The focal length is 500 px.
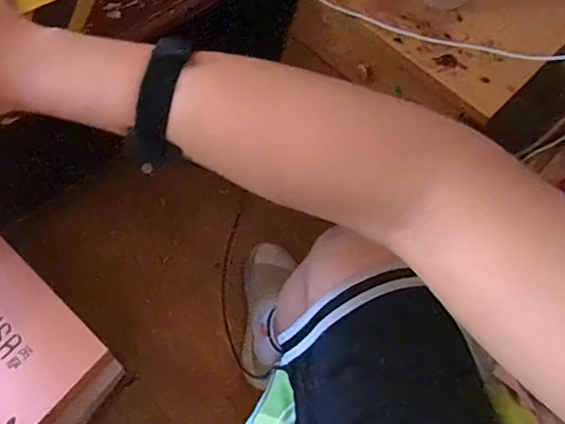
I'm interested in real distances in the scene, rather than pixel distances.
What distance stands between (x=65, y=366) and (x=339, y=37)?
2.292 ft

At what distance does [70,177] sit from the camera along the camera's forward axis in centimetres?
96.8

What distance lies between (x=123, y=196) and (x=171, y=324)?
0.903 feet

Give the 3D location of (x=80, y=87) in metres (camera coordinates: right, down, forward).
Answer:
(-0.123, -0.076, 0.287)

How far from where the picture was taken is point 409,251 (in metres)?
0.285

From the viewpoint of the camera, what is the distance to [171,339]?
1003mm

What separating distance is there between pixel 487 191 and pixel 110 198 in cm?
85.4

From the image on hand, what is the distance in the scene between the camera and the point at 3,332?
74.2cm

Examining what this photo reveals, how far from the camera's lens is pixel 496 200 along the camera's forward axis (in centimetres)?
26.2

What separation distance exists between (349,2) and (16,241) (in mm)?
770

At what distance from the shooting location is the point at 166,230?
1.011 metres

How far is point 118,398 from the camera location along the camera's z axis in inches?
38.02

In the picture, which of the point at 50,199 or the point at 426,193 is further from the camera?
the point at 50,199

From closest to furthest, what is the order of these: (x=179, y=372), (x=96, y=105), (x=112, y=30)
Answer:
(x=96, y=105) → (x=112, y=30) → (x=179, y=372)

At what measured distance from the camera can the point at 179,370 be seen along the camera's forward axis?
3.262ft

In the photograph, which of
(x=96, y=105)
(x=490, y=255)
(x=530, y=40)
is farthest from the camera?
(x=530, y=40)

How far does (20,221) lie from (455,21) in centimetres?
86.9

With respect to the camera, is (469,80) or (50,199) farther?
(50,199)

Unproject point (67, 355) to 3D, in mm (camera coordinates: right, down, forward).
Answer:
(-328, 219, 745)

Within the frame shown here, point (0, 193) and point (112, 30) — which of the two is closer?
point (112, 30)

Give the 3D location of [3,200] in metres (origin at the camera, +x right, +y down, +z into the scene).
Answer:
(-0.558, -0.020, 0.932)

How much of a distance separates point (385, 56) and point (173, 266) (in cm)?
55.9

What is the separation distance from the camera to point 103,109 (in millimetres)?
292
